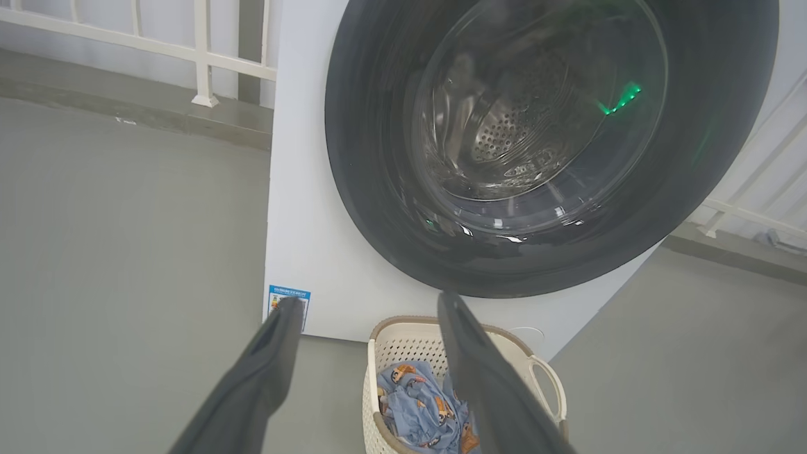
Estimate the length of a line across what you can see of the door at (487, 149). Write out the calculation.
Real span ≈ 46.0 cm
Endpoints: (327, 149), (740, 149)
Span in the image = 740 - 327 = 413 px
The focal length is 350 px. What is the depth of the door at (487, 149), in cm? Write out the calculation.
Depth = focal length * real span / span in the image = 350 * 46.0 / 413 = 39.0 cm
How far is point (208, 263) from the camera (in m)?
0.713
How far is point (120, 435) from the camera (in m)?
0.439
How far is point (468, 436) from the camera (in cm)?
48.9
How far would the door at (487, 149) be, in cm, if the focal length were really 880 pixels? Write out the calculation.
Depth = focal length * real span / span in the image = 880 * 46.0 / 413 = 98.0 cm
